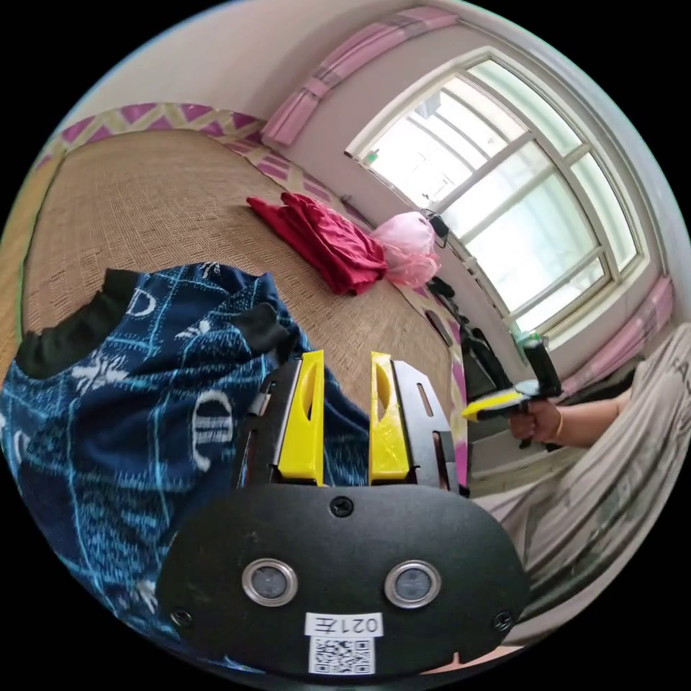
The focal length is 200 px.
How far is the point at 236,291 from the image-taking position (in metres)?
0.301

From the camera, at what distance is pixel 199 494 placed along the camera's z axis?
0.479 feet

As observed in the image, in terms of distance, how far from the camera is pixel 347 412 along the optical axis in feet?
1.072
